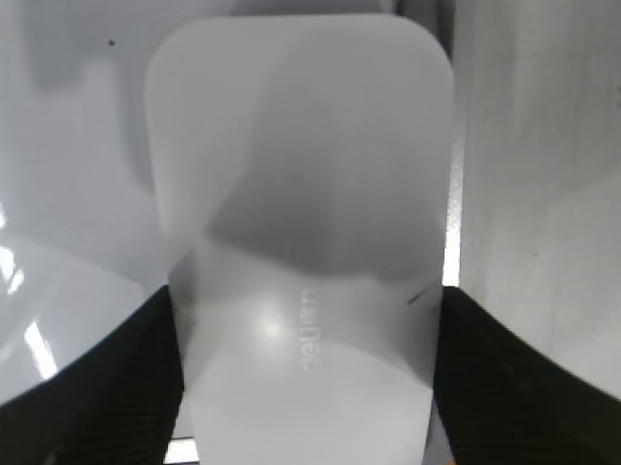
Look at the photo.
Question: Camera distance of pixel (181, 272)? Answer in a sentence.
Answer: I'd estimate 102 mm.

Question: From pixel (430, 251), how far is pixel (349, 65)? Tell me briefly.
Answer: Roughly 43 mm.

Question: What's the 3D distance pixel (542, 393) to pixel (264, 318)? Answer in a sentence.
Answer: That's roughly 56 mm.

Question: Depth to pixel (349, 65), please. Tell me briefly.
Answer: Depth: 92 mm.

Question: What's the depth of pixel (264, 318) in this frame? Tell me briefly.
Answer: About 106 mm.

